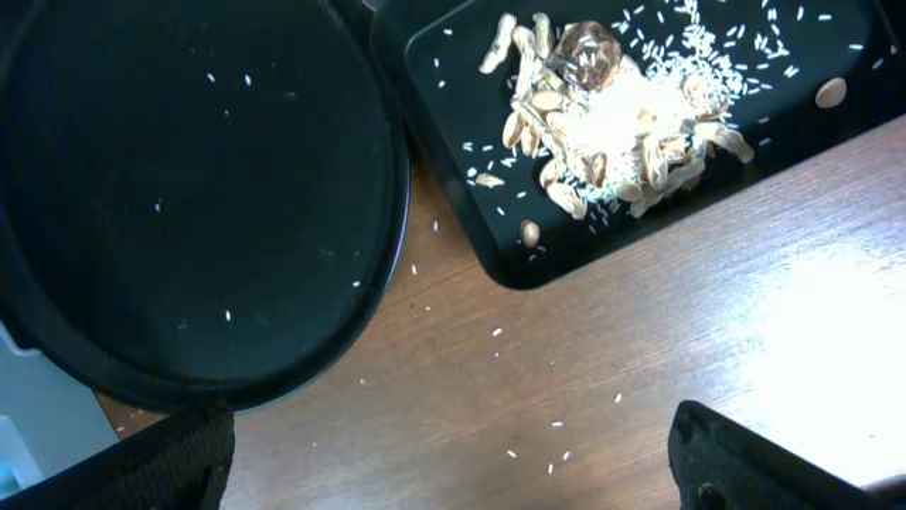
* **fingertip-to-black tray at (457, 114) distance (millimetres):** 241
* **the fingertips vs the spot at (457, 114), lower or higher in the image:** lower
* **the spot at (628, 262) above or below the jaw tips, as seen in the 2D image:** above
